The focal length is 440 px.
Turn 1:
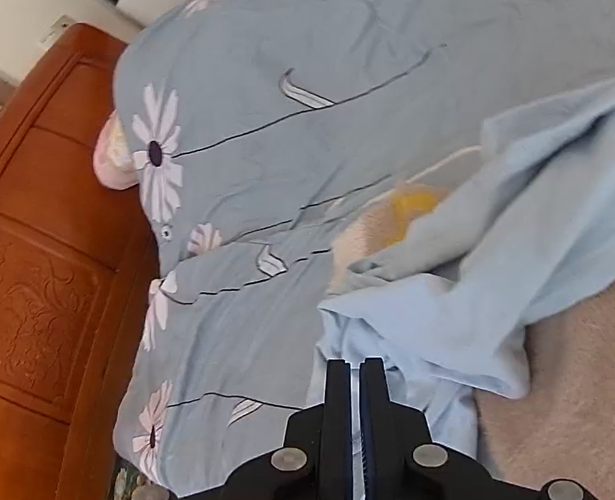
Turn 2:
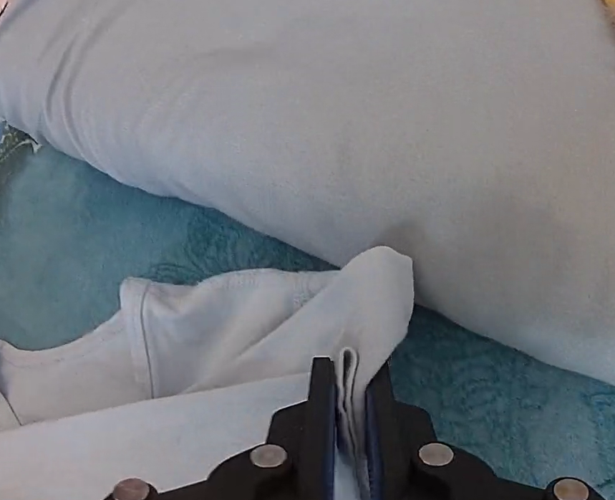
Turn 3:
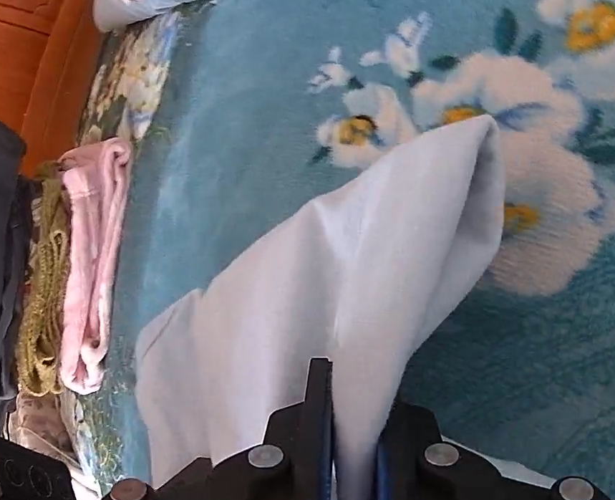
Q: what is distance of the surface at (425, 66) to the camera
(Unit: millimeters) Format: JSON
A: {"value_mm": 192}
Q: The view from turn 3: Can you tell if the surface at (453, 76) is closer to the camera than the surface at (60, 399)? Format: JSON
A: {"value": true}
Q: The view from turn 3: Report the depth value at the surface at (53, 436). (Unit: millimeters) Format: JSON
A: {"value_mm": 604}
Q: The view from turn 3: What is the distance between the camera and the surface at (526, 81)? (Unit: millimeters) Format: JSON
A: {"value_mm": 151}
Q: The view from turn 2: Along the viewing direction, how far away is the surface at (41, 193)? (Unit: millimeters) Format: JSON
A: {"value_mm": 278}
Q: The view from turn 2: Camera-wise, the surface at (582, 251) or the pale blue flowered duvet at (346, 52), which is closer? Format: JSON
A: {"value": "surface at (582, 251)"}
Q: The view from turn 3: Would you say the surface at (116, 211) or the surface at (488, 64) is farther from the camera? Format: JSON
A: {"value": "surface at (116, 211)"}
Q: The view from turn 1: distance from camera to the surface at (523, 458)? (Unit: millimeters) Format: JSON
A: {"value_mm": 202}
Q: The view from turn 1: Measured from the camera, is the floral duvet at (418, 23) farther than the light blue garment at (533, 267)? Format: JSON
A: {"value": true}
